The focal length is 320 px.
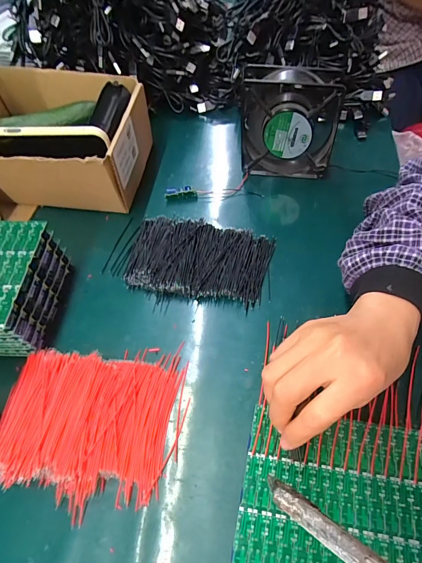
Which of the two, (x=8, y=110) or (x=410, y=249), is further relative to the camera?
(x=8, y=110)

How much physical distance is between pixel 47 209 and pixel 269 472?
0.422m

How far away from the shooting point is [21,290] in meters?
0.320

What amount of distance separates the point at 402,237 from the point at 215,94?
441 millimetres

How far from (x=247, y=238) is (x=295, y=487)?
27.4 centimetres

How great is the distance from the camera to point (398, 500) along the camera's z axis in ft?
0.704

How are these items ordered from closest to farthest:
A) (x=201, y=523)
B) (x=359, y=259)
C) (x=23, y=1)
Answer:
(x=201, y=523) < (x=359, y=259) < (x=23, y=1)

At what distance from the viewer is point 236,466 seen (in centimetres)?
25.7

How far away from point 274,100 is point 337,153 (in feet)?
0.422

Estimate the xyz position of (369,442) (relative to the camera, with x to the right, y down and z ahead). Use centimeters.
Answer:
(13.3, 13.5, 24.3)

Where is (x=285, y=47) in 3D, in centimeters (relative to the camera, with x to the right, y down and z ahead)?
(11.6, -33.6, 51.2)

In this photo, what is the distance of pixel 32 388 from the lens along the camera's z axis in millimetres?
305

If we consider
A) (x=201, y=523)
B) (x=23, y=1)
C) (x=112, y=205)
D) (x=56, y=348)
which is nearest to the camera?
(x=201, y=523)

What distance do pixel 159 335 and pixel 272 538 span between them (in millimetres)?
209

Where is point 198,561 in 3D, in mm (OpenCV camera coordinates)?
(-9, 210, 221)

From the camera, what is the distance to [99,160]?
39.0 cm

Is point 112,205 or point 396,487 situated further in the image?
point 112,205

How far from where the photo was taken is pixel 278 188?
492 mm

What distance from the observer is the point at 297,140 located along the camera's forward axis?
17.02 inches

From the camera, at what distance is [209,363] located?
0.318m

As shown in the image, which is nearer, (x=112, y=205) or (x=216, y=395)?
(x=216, y=395)

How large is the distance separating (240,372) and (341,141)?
402 millimetres

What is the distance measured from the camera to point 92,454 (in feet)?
0.867
